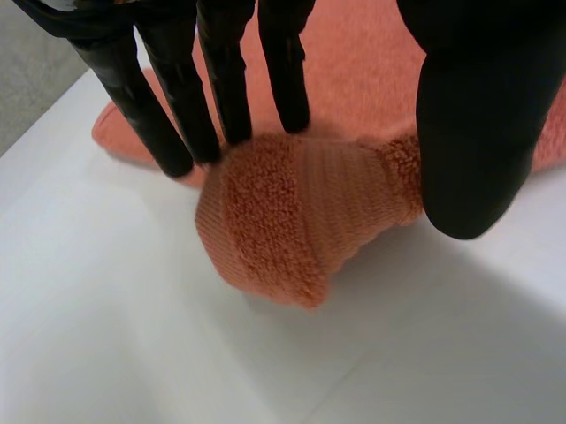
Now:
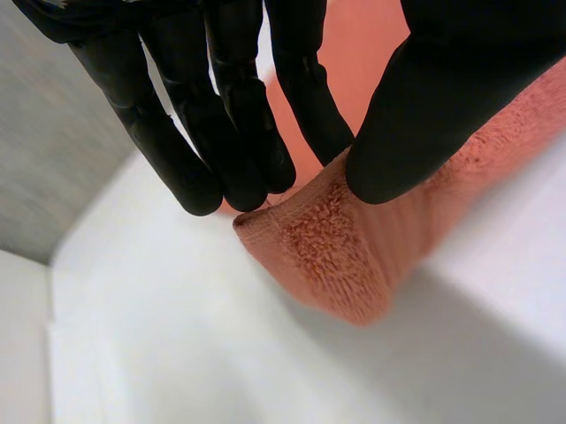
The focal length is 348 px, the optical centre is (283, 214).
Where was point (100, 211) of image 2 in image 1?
[3, 162]
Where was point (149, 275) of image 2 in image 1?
[42, 239]
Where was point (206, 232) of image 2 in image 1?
[118, 186]
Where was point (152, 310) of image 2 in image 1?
[35, 285]
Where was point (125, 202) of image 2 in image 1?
[32, 151]
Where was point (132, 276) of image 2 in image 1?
[21, 241]
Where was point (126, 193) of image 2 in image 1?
[36, 140]
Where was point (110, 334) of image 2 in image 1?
out of view
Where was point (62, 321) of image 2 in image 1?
out of view
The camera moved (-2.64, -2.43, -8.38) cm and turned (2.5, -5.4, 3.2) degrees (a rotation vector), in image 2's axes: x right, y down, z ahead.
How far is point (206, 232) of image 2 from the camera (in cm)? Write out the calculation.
Match in image 1: (118, 186)
Lens distortion: small
Corrected for the turn = (118, 186) rotated by (-2.5, 5.4, -3.2) degrees = (156, 210)
Shift in x = 156 - 206 = -50 px
Pixels from centre = 156 - 283 = -127 px
Depth = (focal length * move right - pixels from centre * move ahead) / shift = (348 * (-2.64) - (-127) * (-8.38)) / (-50) = (-918.72 - 1064.26) / (-50) = -1982.98 / (-50) = 39.7 cm
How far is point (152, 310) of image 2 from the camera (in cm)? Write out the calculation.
Match in image 1: (35, 285)
Lens distortion: small
Corrected for the turn = (35, 285) rotated by (-2.5, 5.4, -3.2) degrees = (84, 309)
Shift in x = 84 - 152 = -68 px
Pixels from centre = 84 - 283 = -199 px
Depth = (focal length * move right - pixels from centre * move ahead) / shift = (348 * (-2.64) - (-199) * (-8.38)) / (-68) = (-918.72 - 1667.62) / (-68) = -2586.34 / (-68) = 38.0 cm
